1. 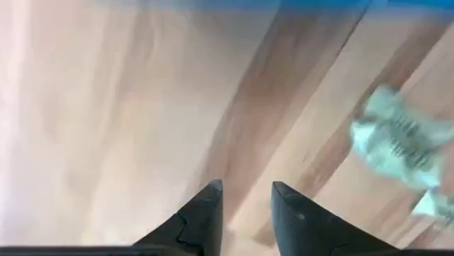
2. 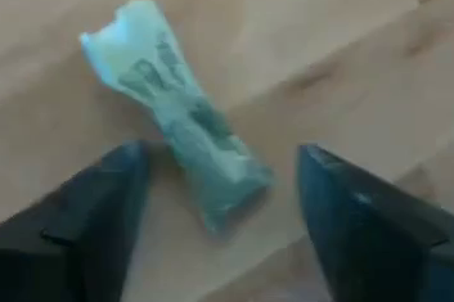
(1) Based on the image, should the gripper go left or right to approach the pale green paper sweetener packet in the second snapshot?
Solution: left
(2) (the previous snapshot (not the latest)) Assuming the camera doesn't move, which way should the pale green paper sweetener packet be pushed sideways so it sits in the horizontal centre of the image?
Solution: left
